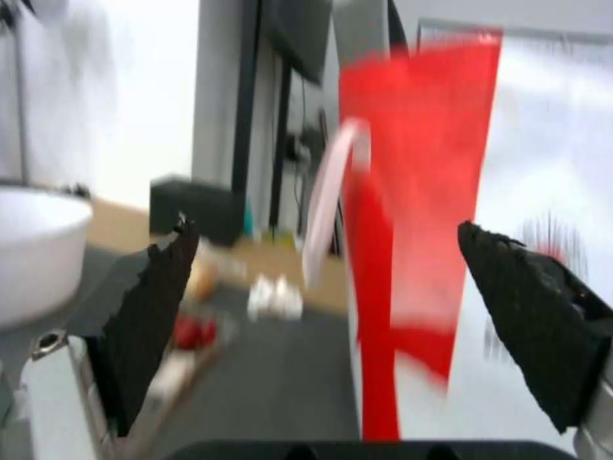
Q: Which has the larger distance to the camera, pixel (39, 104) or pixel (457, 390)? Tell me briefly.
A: My answer is pixel (39, 104).
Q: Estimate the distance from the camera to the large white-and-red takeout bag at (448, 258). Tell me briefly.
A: Maybe 20.0 cm.
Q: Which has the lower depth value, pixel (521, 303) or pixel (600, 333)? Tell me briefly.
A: Pixel (600, 333), it seems.
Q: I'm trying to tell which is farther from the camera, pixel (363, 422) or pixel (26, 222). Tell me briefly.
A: Pixel (26, 222) is the farther one.
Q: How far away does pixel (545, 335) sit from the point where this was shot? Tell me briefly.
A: I'd estimate 8.2 cm.
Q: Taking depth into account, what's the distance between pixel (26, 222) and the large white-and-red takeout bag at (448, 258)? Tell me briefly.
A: About 63.8 cm.
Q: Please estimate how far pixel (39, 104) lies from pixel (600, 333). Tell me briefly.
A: Around 125.9 cm.
